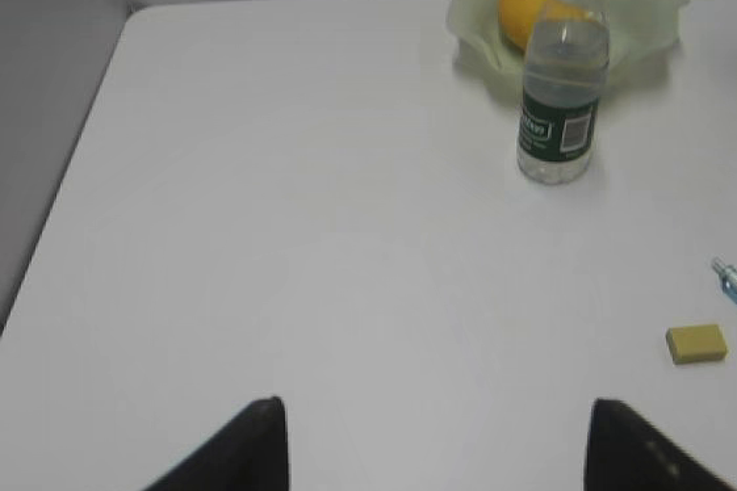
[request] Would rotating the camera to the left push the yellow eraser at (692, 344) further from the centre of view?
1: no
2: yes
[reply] 2: yes
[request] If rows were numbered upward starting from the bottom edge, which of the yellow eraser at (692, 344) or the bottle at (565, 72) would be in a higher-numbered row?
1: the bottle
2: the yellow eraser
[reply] 1: the bottle
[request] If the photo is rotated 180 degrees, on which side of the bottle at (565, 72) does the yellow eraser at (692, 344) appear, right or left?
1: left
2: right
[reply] 1: left
